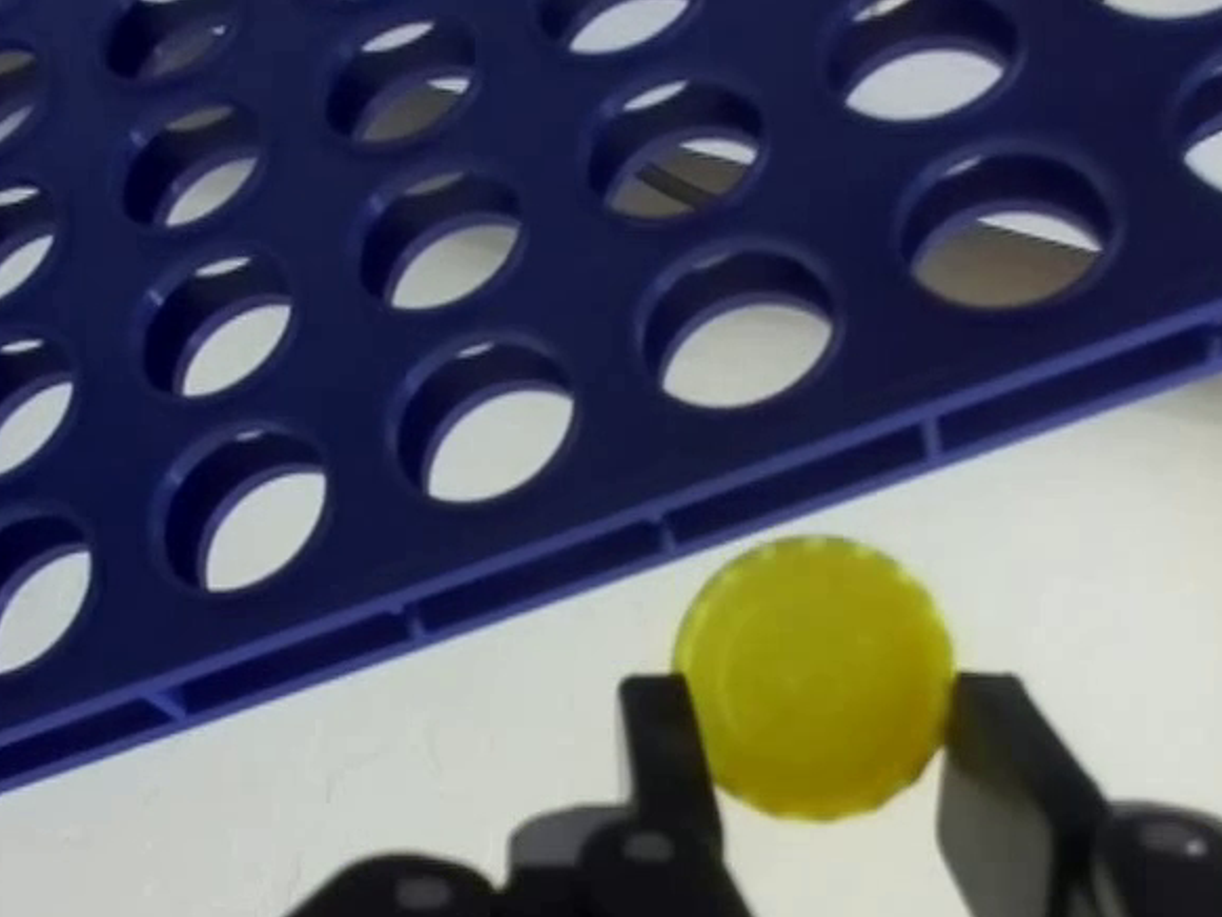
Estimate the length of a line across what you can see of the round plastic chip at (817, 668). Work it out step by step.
Real size ~ 3.0 cm
Endpoints: (774, 544), (867, 810)
Size in pixels = sqrt((867 - 774)**2 + (810 - 544)**2) = 282 px
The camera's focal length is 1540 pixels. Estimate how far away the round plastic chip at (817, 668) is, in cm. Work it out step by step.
Distance from the camera = focal length * real size / size in pixels = 1540 * 3.0 / 282 = 16.4 cm
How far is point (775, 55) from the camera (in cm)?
20.8
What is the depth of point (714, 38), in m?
0.212
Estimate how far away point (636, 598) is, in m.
0.472
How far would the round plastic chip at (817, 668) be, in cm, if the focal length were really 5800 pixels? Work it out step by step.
Distance from the camera = focal length * real size / size in pixels = 5800 * 3.0 / 282 = 61.7 cm
